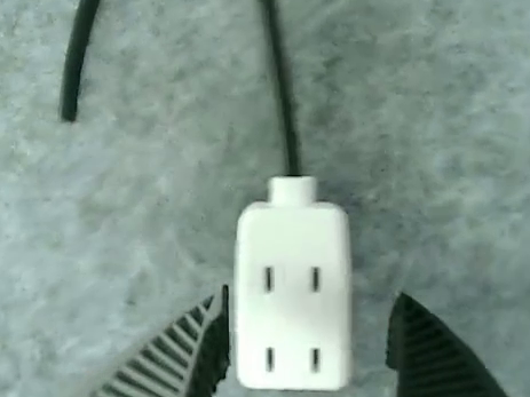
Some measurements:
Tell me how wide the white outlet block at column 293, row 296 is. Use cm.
2.8 centimeters
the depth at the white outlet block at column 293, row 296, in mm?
123 millimeters
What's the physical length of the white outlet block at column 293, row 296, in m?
0.051 meters
